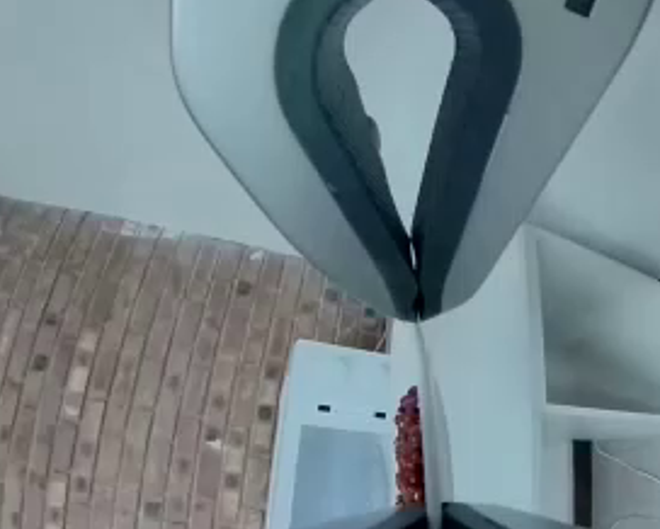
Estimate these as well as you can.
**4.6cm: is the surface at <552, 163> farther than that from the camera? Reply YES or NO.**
YES

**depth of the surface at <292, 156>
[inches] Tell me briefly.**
Relative to the camera, the surface at <292, 156> sits at a depth of 2.6in.

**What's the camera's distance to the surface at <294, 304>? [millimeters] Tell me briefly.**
From where the picture was taken, the surface at <294, 304> is about 1007mm away.

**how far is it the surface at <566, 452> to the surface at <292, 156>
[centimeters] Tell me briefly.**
The direct distance between the surface at <566, 452> and the surface at <292, 156> works out to 117.8cm.

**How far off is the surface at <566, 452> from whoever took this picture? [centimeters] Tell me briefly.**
The z-distance from the camera to the surface at <566, 452> is 83.1cm.

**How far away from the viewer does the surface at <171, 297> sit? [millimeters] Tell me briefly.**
The surface at <171, 297> lies at roughly 956mm from the camera.

